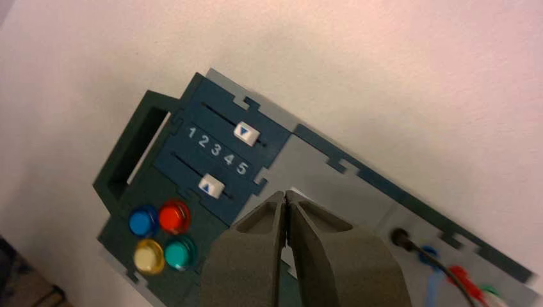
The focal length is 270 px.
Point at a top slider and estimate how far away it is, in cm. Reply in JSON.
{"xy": [246, 132], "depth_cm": 22.7}
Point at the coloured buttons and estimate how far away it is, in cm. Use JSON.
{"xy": [174, 215], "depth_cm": 24.6}
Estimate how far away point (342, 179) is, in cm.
22.2
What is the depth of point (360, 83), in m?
0.305
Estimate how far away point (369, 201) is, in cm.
21.6
